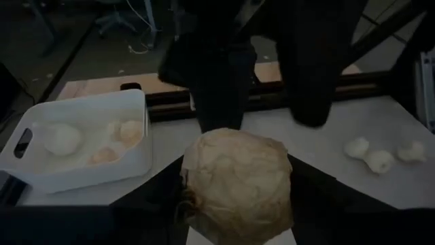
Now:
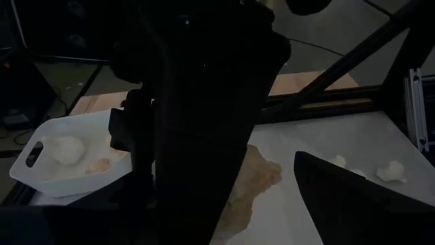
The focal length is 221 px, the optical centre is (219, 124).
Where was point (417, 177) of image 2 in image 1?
[434, 157]
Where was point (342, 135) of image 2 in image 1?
[356, 118]
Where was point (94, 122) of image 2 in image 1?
[90, 107]
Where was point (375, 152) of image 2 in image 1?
[390, 134]
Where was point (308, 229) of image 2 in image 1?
hidden
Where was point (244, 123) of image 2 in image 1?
moved
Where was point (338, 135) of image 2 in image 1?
[352, 119]
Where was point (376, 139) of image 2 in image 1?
[389, 122]
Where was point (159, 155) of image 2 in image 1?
on the gripper
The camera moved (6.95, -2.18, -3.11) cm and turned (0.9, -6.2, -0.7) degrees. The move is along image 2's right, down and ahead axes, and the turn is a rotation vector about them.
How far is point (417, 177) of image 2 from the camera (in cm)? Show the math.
Match in image 1: (434, 157)
Lens distortion: small
Corrected for the turn = (434, 157) rotated by (-0.9, 6.2, 0.7) degrees = (486, 168)
Disparity in x = 486 - 417 = 69 px
Pixels from centre = 486 - 219 = 267 px
Depth = (focal length · move right - pixels from centre · move ahead) / disparity = (221 · 6.95 - 267 · (-3.11)) / 69 = (1535.95 - (-830.37)) / 69 = 2366.32 / 69 = 34.3 cm
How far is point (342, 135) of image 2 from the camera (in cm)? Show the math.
Match in image 1: (356, 118)
Lens distortion: small
Corrected for the turn = (356, 118) rotated by (-0.9, 6.2, 0.7) degrees = (392, 123)
Disparity in x = 392 - 342 = 50 px
Pixels from centre = 392 - 219 = 173 px
Depth = (focal length · move right - pixels from centre · move ahead) / disparity = (221 · 6.95 - 173 · (-3.11)) / 50 = (1535.95 - (-538.03)) / 50 = 2073.98 / 50 = 41.5 cm
